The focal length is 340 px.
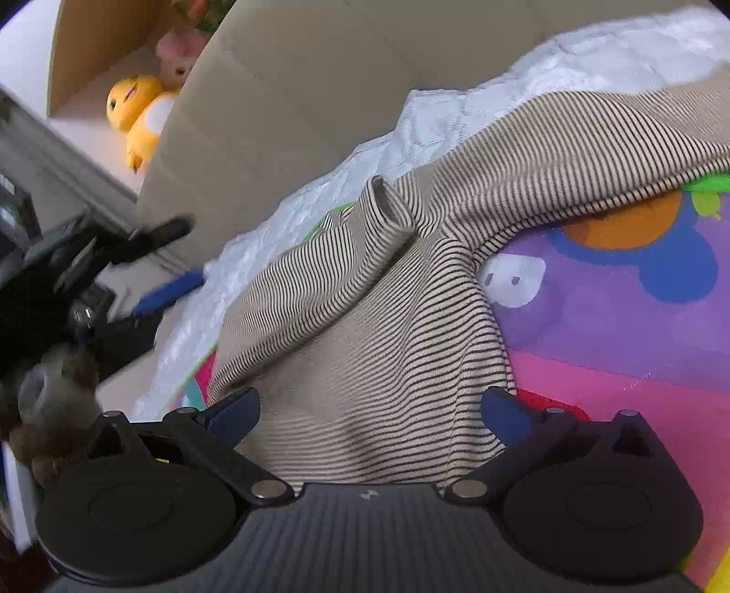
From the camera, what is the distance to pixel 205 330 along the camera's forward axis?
1.916ft

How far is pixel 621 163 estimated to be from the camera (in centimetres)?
11.9

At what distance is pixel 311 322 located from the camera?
0.253 meters

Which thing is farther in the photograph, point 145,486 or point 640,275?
point 640,275

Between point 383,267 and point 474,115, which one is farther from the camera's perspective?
point 474,115

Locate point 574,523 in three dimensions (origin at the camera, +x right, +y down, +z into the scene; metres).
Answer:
(0.034, 0.036, 0.041)

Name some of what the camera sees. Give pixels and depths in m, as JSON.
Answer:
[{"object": "colourful play mat", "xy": [615, 319], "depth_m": 0.112}, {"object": "yellow plush toy", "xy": [136, 114], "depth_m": 0.736}]

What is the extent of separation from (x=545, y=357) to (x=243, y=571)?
0.437 ft

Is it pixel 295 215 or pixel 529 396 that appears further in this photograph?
pixel 295 215

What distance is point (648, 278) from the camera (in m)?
0.107

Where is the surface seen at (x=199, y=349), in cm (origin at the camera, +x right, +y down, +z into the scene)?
(-30.1, 7.3, 55.7)

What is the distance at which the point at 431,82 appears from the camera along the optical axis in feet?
1.178

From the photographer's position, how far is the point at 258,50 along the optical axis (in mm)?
371

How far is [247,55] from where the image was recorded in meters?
0.380

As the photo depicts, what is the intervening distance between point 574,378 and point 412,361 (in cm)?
8.0

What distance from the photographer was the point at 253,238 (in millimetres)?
658

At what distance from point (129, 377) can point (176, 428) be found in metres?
1.769

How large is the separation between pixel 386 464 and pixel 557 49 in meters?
0.418
